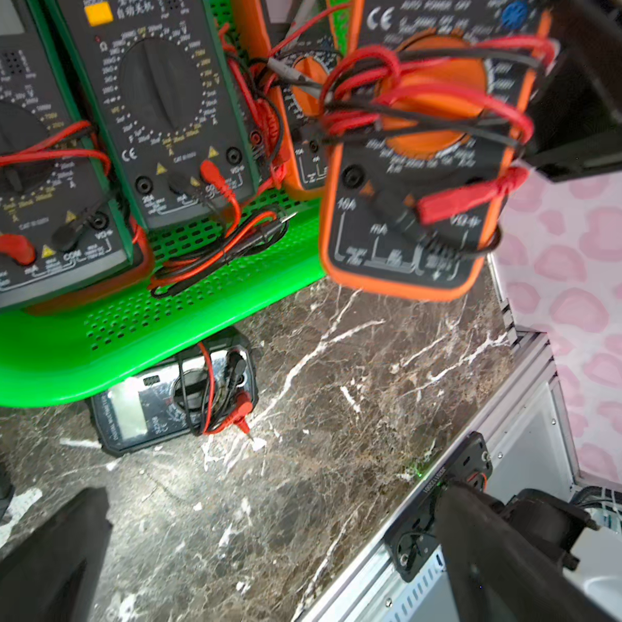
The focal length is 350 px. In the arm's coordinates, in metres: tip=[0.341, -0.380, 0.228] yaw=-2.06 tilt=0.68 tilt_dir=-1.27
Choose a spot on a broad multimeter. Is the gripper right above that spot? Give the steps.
Broad multimeter: pixel (145, 48)
Spot straight below the gripper: (152, 386)
Offset right in the image ~ -0.014 m
Offset up in the image ~ 0.182 m
Image right, in the arm's axes = (cos(yaw), sin(yaw)) = (cos(-2.06), sin(-2.06)) = (-0.470, -0.883)
Image up, in the arm's axes = (-sin(yaw), cos(yaw)) = (0.883, -0.470)
Move = offset right * image right + offset up * image up = -0.014 * (-0.470, -0.883) + 0.182 * (0.883, -0.470) = (0.167, -0.073) m
Target = tip + move = (0.341, -0.380) + (0.167, -0.073) = (0.508, -0.453) m
Length of the move = sqrt(0.167**2 + (-0.073)**2) = 0.182 m
Lined up (within 0.02 m)? 0.182 >= 0.02, so no
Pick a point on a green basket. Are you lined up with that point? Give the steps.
Green basket: pixel (10, 359)
Spot straight below the gripper: (152, 386)
Offset right in the image ~ -0.075 m
Offset up in the image ~ 0.027 m
Image right, in the arm's axes = (cos(yaw), sin(yaw)) = (cos(-2.06), sin(-2.06)) = (-0.470, -0.883)
Image up, in the arm's axes = (-sin(yaw), cos(yaw)) = (0.883, -0.470)
Move = offset right * image right + offset up * image up = -0.075 * (-0.470, -0.883) + 0.027 * (0.883, -0.470) = (0.059, 0.054) m
Target = tip + move = (0.341, -0.380) + (0.059, 0.054) = (0.400, -0.326) m
Length of the move = sqrt(0.059**2 + 0.054**2) = 0.080 m
Lined up (within 0.02 m)? 0.080 >= 0.02, so no
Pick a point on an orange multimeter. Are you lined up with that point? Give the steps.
Orange multimeter: pixel (383, 253)
Spot straight below the gripper: (152, 386)
Offset right in the image ~ 0.076 m
Offset up in the image ~ 0.074 m
Image right, in the arm's axes = (cos(yaw), sin(yaw)) = (cos(-2.06), sin(-2.06)) = (-0.470, -0.883)
Image up, in the arm's axes = (-sin(yaw), cos(yaw)) = (0.883, -0.470)
Move = offset right * image right + offset up * image up = 0.076 * (-0.470, -0.883) + 0.074 * (0.883, -0.470) = (0.030, -0.102) m
Target = tip + move = (0.341, -0.380) + (0.030, -0.102) = (0.371, -0.482) m
Length of the move = sqrt(0.030**2 + (-0.102)**2) = 0.106 m
Lined up (within 0.02 m)? 0.106 >= 0.02, so no
